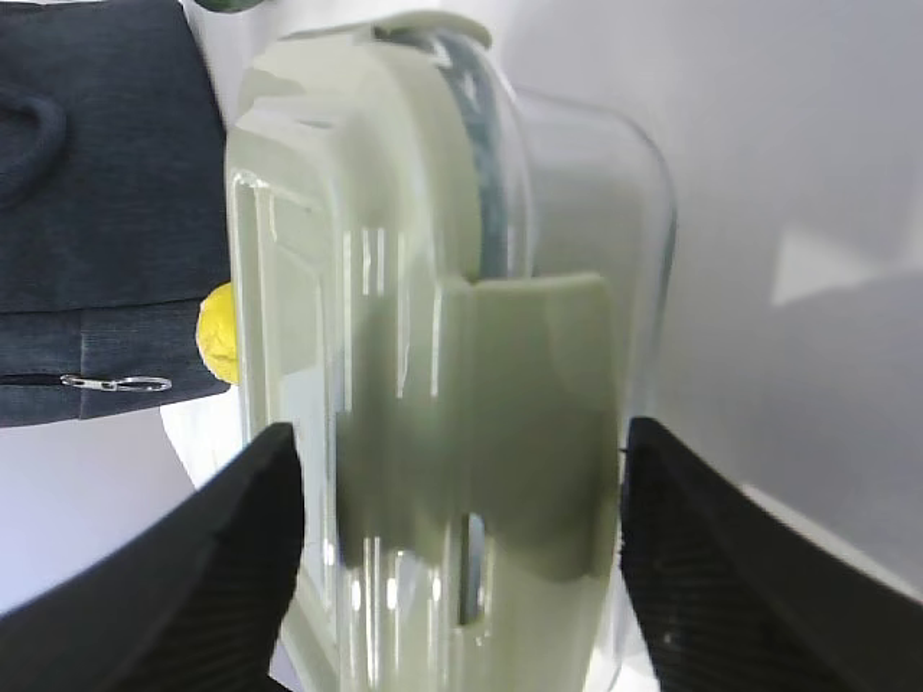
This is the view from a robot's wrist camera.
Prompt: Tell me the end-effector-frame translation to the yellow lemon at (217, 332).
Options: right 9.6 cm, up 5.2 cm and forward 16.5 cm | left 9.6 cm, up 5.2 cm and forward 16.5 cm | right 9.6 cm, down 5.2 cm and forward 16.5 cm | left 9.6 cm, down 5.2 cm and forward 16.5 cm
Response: left 9.6 cm, down 5.2 cm and forward 16.5 cm

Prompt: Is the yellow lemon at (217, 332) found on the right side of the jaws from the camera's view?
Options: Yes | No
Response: No

